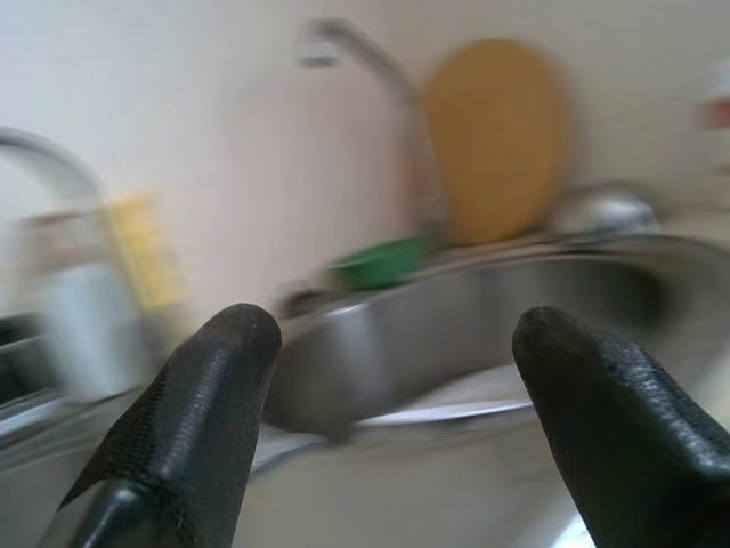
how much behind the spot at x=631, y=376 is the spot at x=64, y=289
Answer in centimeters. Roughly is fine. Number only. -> 38
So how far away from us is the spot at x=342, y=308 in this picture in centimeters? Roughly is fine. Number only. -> 58
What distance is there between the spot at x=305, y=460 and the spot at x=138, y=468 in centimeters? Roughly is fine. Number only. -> 20
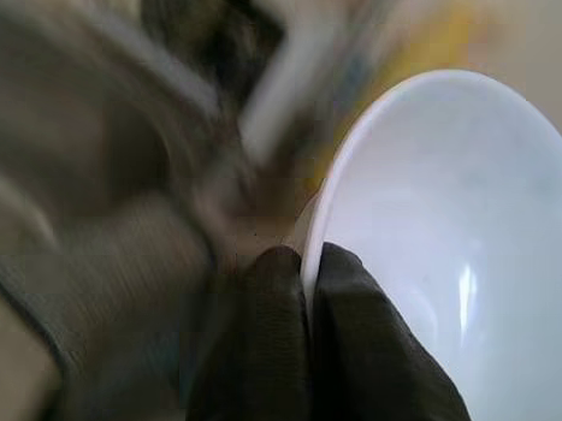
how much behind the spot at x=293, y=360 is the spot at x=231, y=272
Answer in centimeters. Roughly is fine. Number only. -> 22
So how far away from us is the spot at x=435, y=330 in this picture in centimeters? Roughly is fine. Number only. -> 17
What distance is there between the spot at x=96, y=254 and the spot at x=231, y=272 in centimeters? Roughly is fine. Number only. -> 9
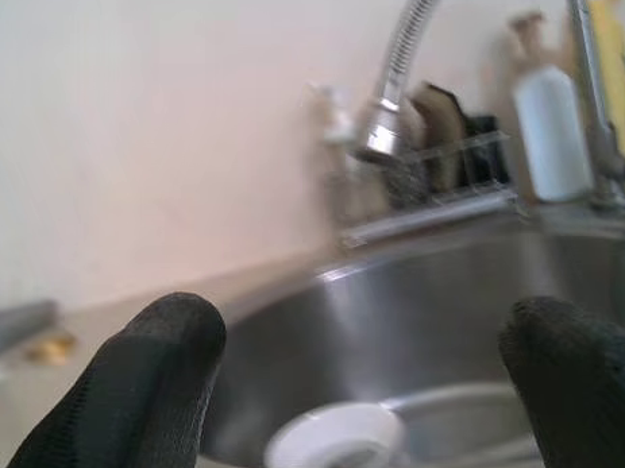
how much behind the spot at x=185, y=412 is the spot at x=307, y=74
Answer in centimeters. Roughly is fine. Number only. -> 55
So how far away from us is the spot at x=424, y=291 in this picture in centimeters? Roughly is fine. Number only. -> 56
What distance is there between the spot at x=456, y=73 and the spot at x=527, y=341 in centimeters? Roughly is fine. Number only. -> 57
